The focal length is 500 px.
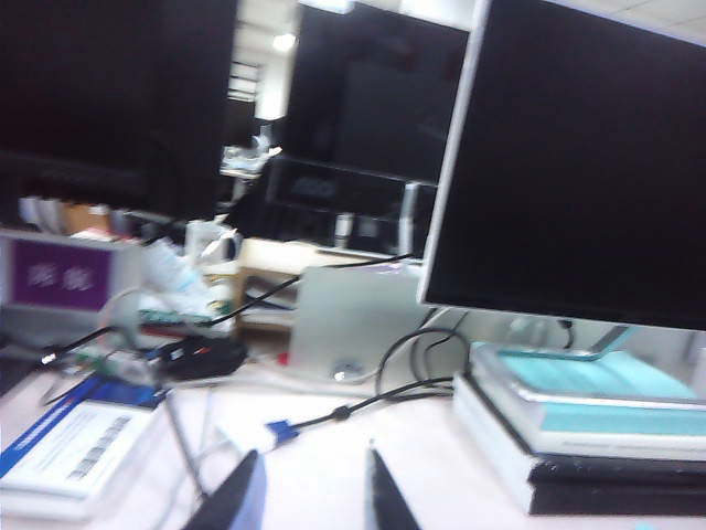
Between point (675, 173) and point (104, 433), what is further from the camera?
point (675, 173)

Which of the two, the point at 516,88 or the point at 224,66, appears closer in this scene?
the point at 516,88

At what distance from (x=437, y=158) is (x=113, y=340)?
0.555 metres

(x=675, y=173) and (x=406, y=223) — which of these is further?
(x=406, y=223)

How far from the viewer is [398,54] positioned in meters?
0.785

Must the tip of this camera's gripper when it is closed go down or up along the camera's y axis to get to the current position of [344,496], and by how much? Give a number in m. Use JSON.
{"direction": "down", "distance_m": 0.183}

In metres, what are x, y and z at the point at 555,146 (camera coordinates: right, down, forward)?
(0.197, -0.123, 0.513)

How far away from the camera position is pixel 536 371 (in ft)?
1.980

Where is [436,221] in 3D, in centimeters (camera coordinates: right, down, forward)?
(7.5, -4.6, 50.9)

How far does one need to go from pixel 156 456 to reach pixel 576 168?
51.6 centimetres

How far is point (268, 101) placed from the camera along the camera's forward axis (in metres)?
3.951

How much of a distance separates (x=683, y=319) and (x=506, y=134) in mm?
339

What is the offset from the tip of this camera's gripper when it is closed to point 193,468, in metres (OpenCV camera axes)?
(-0.151, 0.154, 0.383)

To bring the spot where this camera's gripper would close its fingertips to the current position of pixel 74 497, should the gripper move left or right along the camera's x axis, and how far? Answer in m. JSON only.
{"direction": "left", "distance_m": 0.218}

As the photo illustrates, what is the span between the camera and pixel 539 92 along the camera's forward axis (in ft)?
1.617

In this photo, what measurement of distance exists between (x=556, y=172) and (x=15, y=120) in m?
0.520

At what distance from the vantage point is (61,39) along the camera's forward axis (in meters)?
0.481

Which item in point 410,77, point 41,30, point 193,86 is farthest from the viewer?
point 410,77

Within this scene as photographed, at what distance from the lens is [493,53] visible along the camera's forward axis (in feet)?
1.547

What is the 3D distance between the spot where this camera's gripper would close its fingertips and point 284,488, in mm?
428

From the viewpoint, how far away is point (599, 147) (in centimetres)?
52.5

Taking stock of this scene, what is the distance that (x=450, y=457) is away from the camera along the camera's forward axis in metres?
0.575

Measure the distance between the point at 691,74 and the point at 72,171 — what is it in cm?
60.7

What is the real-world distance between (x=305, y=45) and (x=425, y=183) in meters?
0.285

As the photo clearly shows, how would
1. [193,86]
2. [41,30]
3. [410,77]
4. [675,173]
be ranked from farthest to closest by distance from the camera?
[410,77] > [193,86] > [675,173] > [41,30]

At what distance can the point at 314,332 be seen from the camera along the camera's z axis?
695 millimetres

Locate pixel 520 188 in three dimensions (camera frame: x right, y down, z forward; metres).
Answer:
(0.163, -0.080, 0.517)
